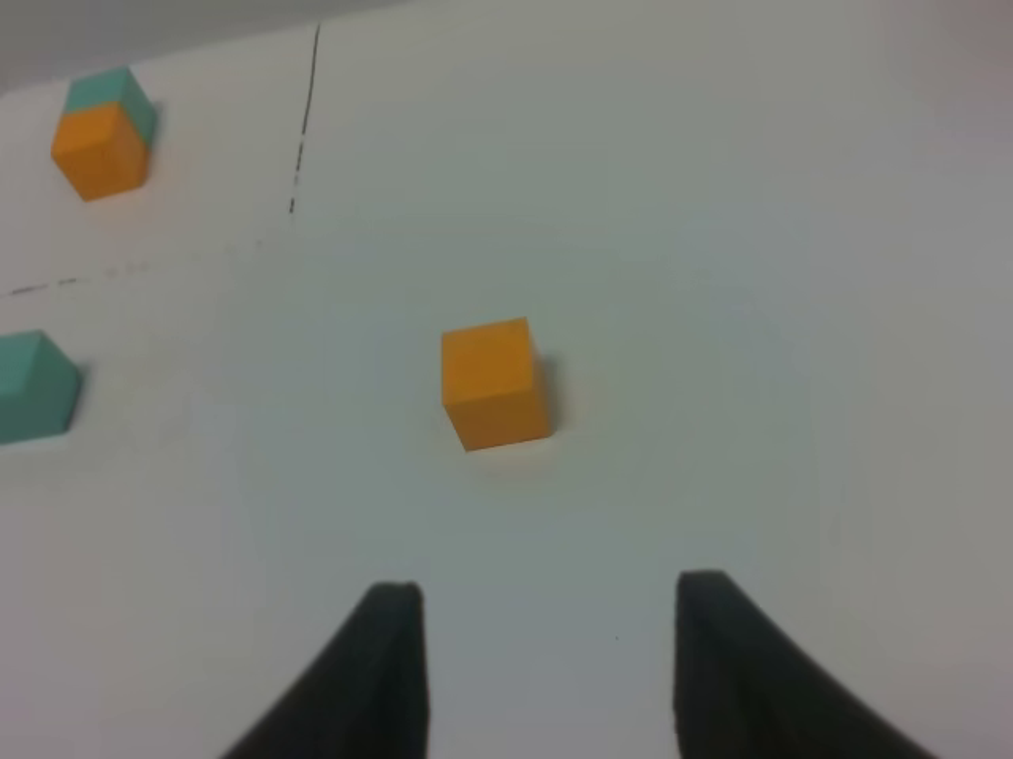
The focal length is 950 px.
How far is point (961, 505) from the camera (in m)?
0.37
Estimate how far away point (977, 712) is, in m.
0.33
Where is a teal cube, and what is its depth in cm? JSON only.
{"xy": [40, 380], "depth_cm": 49.2}
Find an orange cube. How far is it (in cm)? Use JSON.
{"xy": [494, 383], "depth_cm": 40.9}
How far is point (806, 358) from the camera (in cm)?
42.6
